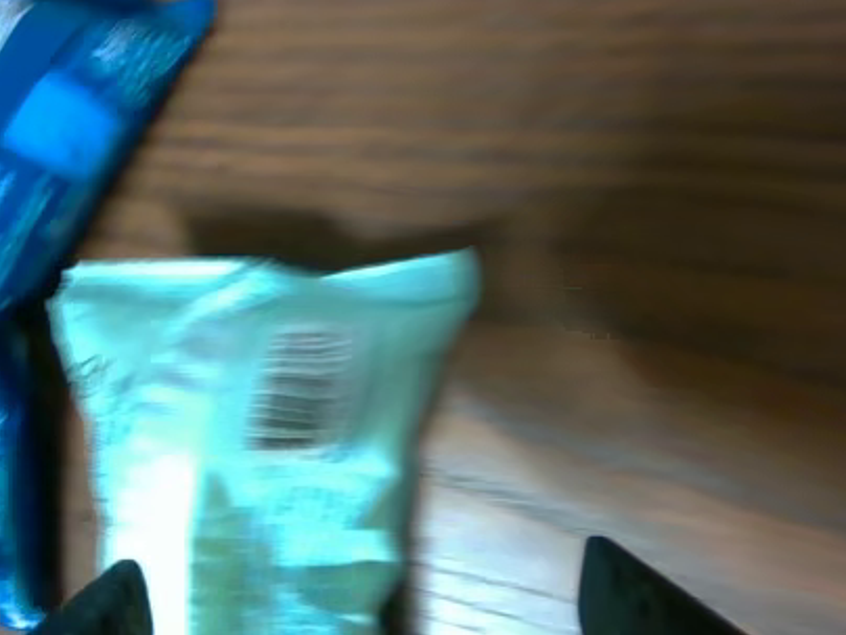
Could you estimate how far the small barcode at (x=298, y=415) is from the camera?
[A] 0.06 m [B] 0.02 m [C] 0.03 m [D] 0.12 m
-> D
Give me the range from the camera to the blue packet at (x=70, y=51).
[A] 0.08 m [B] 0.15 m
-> B
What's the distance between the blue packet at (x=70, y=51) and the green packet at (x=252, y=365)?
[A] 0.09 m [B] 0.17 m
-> A
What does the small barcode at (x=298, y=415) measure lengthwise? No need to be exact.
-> 0.02 m
